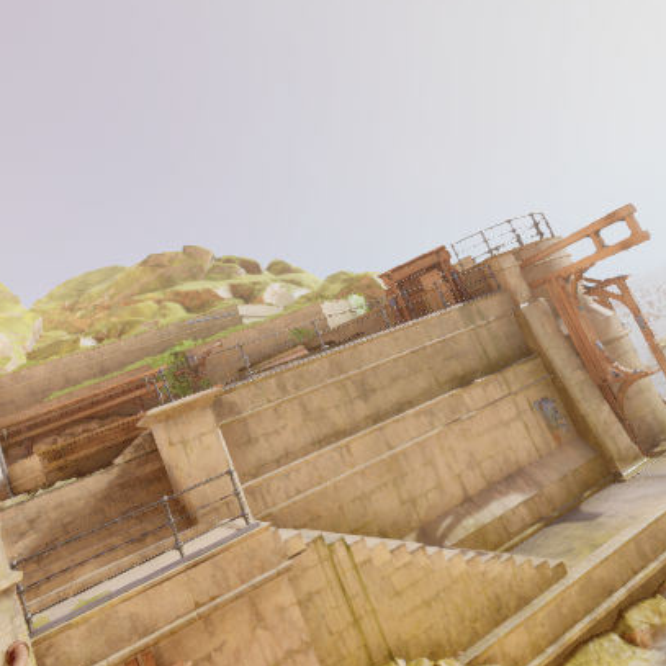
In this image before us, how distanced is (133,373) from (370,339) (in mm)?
9668

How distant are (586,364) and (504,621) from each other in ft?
29.4

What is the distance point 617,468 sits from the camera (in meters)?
15.5

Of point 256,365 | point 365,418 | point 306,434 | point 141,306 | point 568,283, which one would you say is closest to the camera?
point 306,434

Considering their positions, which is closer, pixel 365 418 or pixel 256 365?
pixel 365 418

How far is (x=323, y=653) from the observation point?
27.7ft

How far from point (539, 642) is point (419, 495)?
12.4 feet

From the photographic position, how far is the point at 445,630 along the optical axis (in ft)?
31.4

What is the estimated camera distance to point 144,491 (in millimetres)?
11058

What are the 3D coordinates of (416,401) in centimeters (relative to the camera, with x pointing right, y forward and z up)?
(207, 1416, -180)

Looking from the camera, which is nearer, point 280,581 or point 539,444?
point 280,581

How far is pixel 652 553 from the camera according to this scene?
1206cm

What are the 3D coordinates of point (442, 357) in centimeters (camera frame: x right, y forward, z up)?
(289, 1498, -67)

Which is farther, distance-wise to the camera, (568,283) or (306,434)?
(568,283)

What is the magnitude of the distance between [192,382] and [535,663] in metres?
13.4

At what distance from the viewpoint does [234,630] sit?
25.8ft

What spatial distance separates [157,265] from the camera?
33060 millimetres

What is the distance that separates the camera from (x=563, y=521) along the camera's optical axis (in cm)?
1394

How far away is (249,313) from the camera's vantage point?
23189 mm

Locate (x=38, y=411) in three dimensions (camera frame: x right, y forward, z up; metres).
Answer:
(-10.62, 17.60, -2.85)

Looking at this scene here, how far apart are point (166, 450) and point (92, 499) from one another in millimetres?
2273

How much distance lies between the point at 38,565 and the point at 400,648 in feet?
21.8

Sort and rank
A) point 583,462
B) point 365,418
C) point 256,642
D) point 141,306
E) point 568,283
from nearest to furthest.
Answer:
point 256,642, point 365,418, point 583,462, point 568,283, point 141,306
